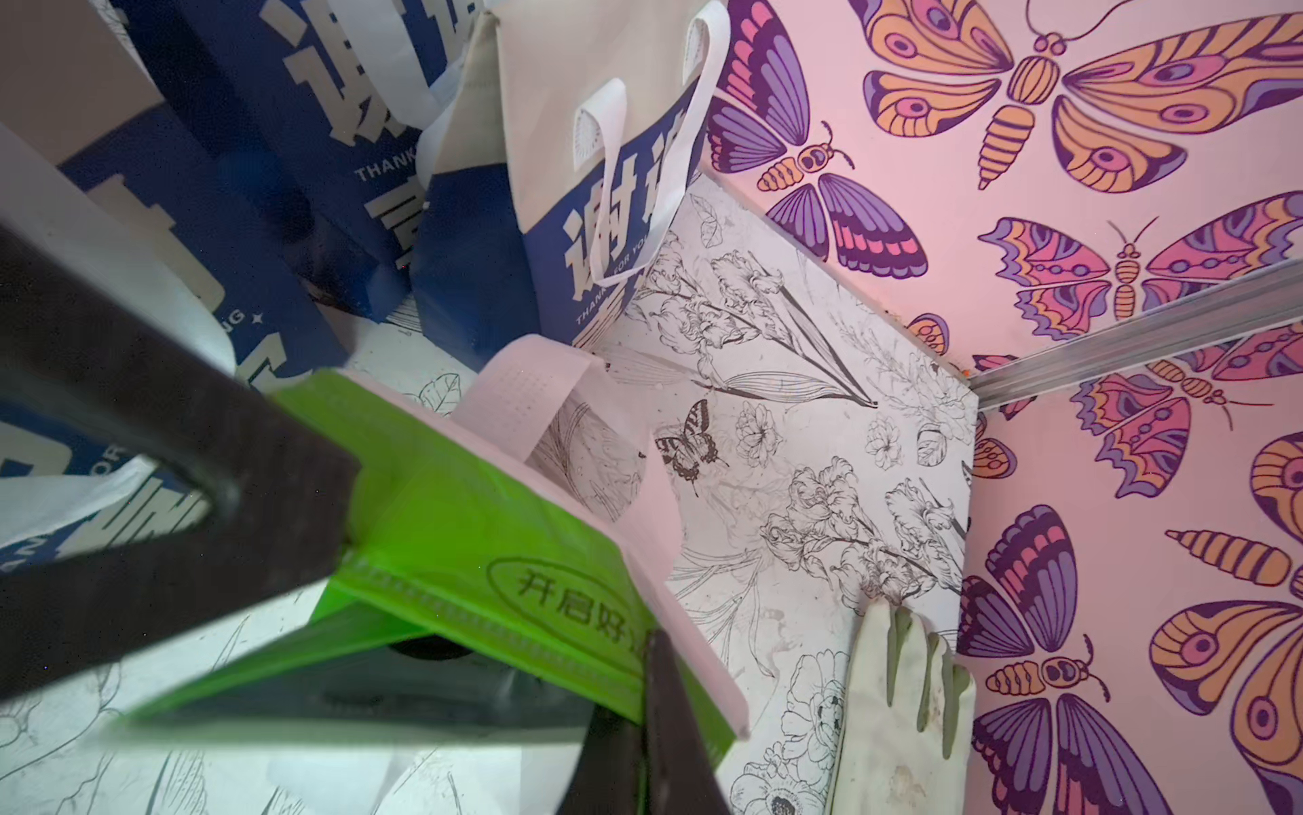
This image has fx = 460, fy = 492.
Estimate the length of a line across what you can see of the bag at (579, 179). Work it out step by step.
Real size ~ 15.9 cm
Edge pixels: (421, 136), (677, 206)
Size in pixels = sqrt((677 - 421)**2 + (206 - 136)**2) = 265 px
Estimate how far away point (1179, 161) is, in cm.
39.7
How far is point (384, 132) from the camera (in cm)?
25.0
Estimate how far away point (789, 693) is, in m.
0.399
